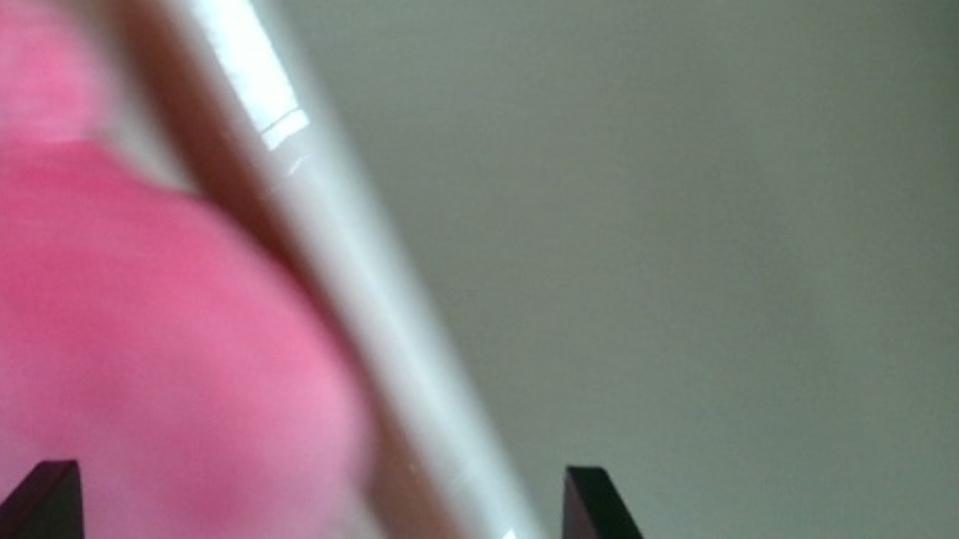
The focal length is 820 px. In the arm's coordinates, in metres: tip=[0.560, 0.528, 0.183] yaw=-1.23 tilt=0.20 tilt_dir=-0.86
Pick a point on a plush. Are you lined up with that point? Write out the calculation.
Plush: at (22, 303)
Where the gripper would land: (307, 413)
Error right in the image ≈ -0.070 m
Error up in the image ≈ 0.031 m
Image right, in the arm's axes = (cos(yaw), sin(yaw)) = (cos(-1.23), sin(-1.23)) = (0.334, -0.942)
Image up, in the arm's axes = (-sin(yaw), cos(yaw)) = (0.942, 0.334)
Move = error right × image right + error up × image up = -0.070 × (0.334, -0.942) + 0.031 × (0.942, 0.334) = (0.006, 0.076) m
Target = tip + move = (0.560, 0.528) + (0.006, 0.076) = (0.566, 0.604) m
Distance to move = √(0.006² + 0.076²) = 0.076 m
Lined up (within 0.02 m)? 0.076 ≥ 0.02, so no
